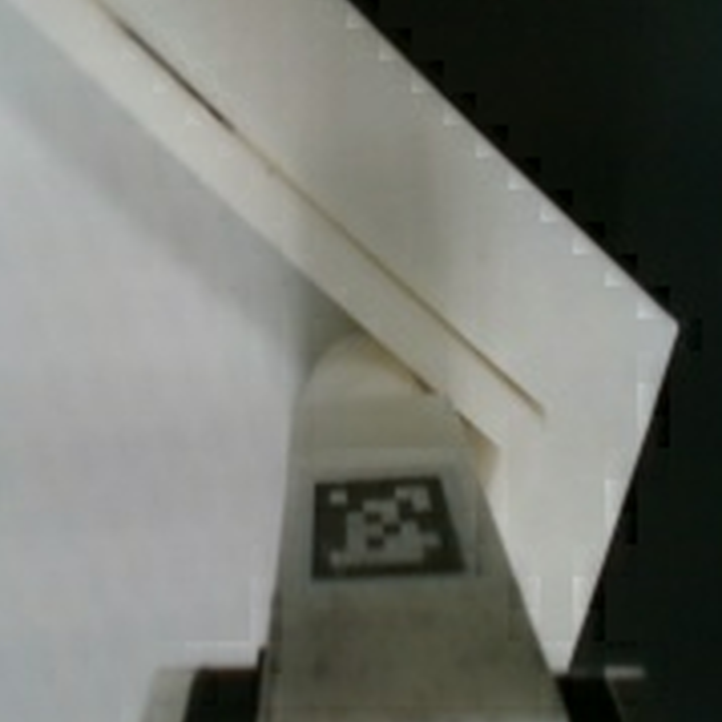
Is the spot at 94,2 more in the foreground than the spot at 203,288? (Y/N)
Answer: Y.
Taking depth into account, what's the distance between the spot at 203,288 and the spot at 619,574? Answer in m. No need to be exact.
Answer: 0.11 m.
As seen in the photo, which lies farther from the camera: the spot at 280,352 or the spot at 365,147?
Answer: The spot at 280,352.
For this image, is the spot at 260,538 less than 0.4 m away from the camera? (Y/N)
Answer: Y.
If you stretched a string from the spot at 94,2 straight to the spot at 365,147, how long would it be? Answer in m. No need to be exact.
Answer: 0.05 m.
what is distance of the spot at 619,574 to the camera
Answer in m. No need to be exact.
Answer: 0.17 m.
